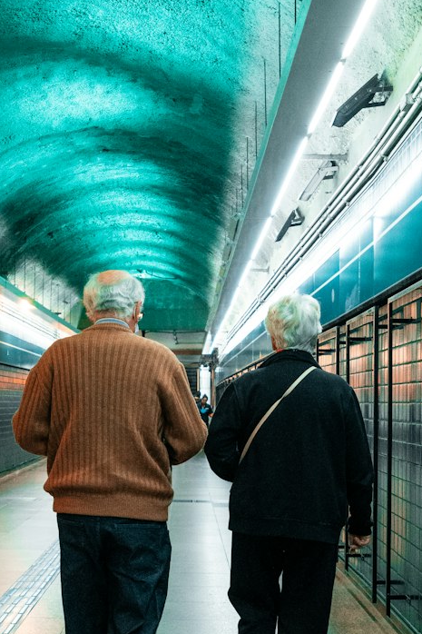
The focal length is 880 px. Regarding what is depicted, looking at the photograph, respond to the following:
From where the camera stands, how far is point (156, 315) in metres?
31.8

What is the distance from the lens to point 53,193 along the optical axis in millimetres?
13471

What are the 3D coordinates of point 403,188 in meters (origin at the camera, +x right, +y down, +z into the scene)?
(1.13, -0.75, 5.39)

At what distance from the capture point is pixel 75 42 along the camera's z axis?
8156 mm

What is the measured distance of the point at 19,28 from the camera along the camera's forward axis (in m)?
7.67

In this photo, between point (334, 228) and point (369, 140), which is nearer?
point (369, 140)

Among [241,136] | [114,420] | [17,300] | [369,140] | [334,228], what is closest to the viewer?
[114,420]

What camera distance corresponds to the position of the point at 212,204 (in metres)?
14.1

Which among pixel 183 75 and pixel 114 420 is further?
pixel 183 75

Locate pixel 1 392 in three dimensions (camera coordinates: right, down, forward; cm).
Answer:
(-373, 135, 1547)

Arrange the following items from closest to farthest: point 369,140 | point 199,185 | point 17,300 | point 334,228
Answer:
1. point 369,140
2. point 334,228
3. point 199,185
4. point 17,300

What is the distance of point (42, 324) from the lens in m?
19.2

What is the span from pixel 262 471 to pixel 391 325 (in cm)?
216

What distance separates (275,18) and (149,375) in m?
4.74

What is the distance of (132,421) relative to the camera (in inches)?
104

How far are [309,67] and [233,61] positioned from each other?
3.52 meters

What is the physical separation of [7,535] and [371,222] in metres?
4.23

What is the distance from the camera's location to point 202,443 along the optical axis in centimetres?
274

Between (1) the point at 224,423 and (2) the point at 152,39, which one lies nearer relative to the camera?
(1) the point at 224,423

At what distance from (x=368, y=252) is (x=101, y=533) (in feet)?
13.5

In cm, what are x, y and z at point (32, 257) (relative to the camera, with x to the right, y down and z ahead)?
(-344, -112, 1694)

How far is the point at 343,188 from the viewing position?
23.8 ft

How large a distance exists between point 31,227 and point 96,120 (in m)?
4.71
